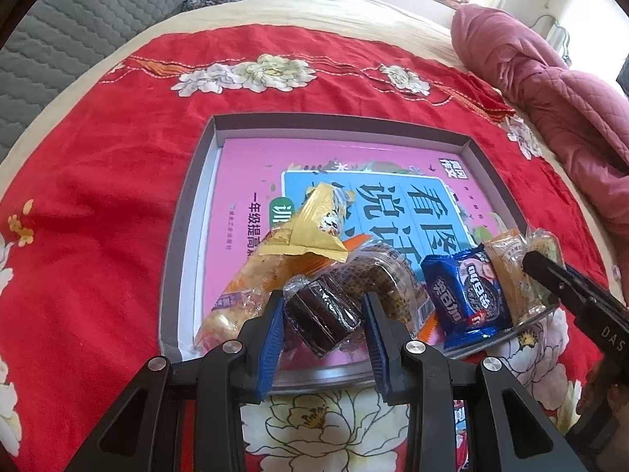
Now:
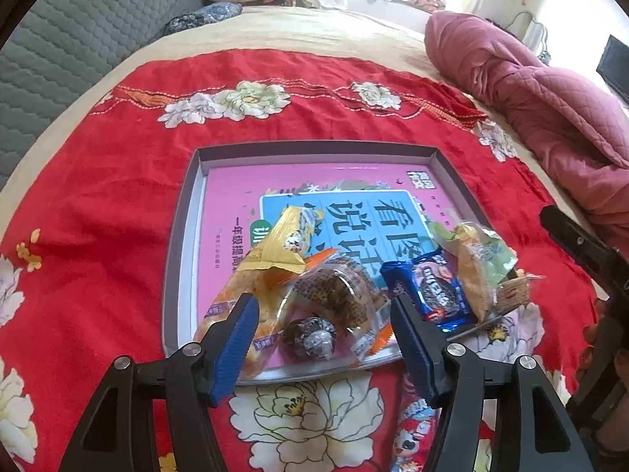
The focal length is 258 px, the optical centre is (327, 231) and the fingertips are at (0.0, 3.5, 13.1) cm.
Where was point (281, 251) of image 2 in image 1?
[316, 233]
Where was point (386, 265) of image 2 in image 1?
[428, 258]
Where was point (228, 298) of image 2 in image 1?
[242, 287]
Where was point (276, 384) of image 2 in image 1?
[294, 392]
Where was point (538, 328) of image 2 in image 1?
[564, 336]
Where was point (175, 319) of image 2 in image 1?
[175, 307]
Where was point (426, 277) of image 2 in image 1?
[470, 275]
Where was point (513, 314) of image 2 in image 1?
[542, 320]
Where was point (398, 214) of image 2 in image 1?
[432, 203]
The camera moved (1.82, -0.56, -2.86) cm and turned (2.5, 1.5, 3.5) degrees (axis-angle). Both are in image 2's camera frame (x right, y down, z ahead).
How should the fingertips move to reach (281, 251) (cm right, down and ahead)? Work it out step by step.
Same point in image 1: (316, 233)
Lens distortion: small
With the camera's turn undone = (316, 233) rotated by (-2.5, -1.5, -3.5) degrees = (310, 245)
Shift in x = 310 - 281 = 29 px
Pixels from centre = 310 - 327 = -17 px
Depth = (focal length · move right - pixels from centre · move ahead) / shift = (258 · 1.82 - (-17) · (-2.86)) / 29 = (469.56 - 48.62) / 29 = 420.94 / 29 = 14.5 cm
Right of the camera = (x - centre x) · depth / focal length = (281 - 327) · 14.5 / 258 = -2.6 cm
Down from the camera = (y - centre y) · depth / focal length = (251 - 231) · 14.5 / 258 = 1.1 cm
Offset = (right, down, depth) - fingertips = (-2.6, 1.1, 14.5) - (0.0, 3.5, 13.1) = (-2.6, -2.4, 1.4) cm
Would the fingertips close on that exact spot? no
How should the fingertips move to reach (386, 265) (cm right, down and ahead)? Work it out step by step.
Same point in image 1: (428, 258)
Lens distortion: too large to triangulate
Estimated depth ≈ 20.3 cm
Right of the camera ≈ 4.8 cm
Down from the camera ≈ 2.7 cm
Offset = (right, down, depth) - fingertips = (4.8, 2.7, 20.3) - (0.0, 3.5, 13.1) = (4.8, -0.8, 7.2) cm
Would the fingertips close on that exact spot? no
